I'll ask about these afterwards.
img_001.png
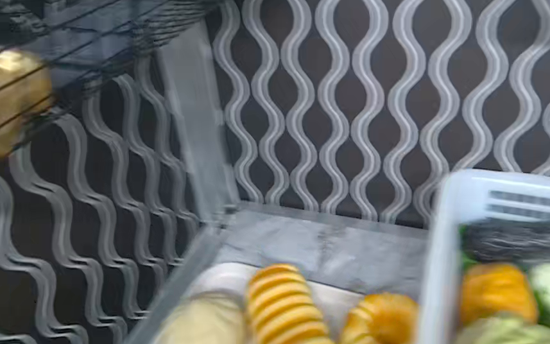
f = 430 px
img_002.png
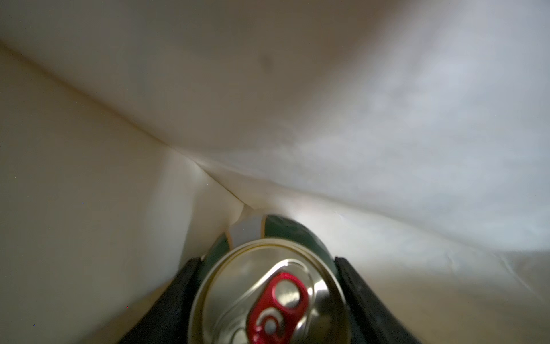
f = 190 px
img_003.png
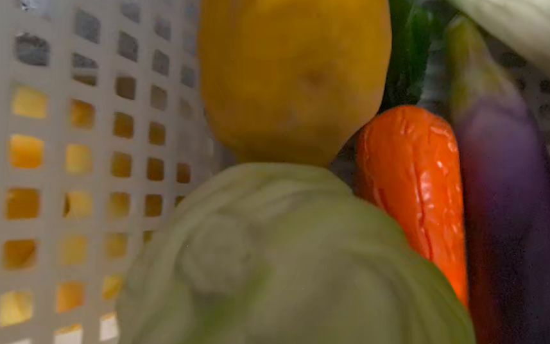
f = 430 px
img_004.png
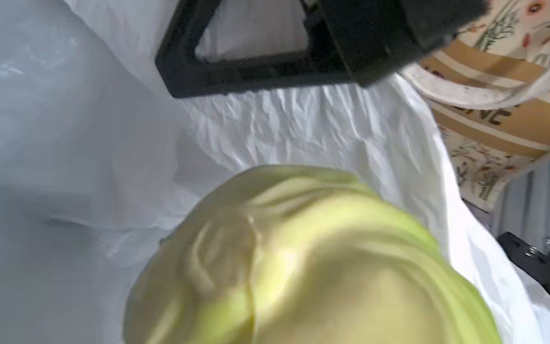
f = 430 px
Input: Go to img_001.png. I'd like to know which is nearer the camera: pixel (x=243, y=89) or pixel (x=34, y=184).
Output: Pixel (x=34, y=184) is nearer the lens.
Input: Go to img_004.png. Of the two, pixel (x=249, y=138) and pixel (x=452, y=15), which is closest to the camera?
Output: Should be pixel (x=452, y=15).
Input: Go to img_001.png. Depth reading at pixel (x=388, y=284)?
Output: About 44.8 centimeters.
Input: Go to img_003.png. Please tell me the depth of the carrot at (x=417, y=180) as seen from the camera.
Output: The carrot at (x=417, y=180) sits about 13.5 centimeters away.
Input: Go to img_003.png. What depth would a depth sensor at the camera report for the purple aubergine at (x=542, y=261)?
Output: Looks like 11.9 centimeters.
